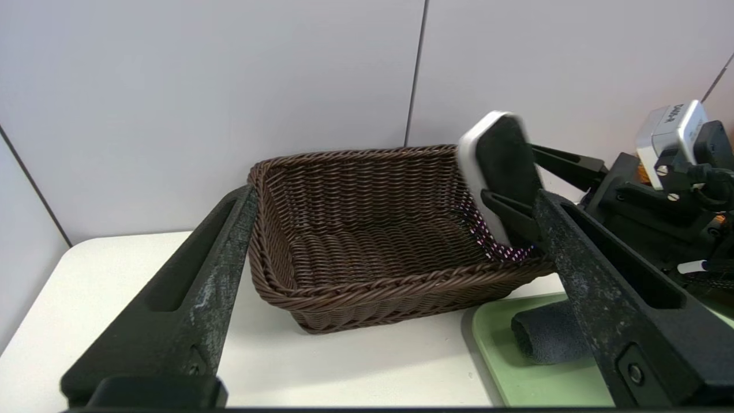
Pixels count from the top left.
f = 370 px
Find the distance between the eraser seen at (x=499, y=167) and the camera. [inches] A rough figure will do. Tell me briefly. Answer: 12 in.
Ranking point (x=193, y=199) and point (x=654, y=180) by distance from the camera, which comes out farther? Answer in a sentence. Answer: Point (x=193, y=199) is further.
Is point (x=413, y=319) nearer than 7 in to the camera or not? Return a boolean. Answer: False
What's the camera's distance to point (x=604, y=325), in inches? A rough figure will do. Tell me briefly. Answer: 3 in.
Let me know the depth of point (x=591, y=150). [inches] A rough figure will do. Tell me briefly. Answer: Somewhere near 20 in.
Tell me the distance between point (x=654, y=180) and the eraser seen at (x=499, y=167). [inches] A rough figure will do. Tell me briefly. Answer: About 4 in.
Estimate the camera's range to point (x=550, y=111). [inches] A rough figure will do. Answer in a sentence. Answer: The camera is 18 in from point (x=550, y=111).
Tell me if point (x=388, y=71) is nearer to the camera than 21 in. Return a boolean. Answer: True
